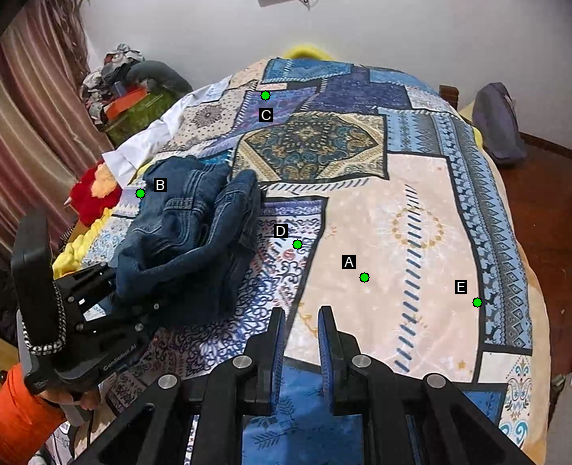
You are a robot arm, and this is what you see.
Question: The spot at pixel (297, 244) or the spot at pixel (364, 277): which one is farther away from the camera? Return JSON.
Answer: {"answer": "spot at pixel (297, 244)"}

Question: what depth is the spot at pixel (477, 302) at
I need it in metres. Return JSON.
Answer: {"answer_m": 0.16}

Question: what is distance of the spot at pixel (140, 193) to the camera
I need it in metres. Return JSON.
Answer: {"answer_m": 0.50}

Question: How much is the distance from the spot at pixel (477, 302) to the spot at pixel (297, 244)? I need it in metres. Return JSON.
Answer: {"answer_m": 0.20}

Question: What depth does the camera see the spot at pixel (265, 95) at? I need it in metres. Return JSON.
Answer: {"answer_m": 0.61}

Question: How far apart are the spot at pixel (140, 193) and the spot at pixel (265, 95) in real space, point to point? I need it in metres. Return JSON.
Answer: {"answer_m": 0.41}

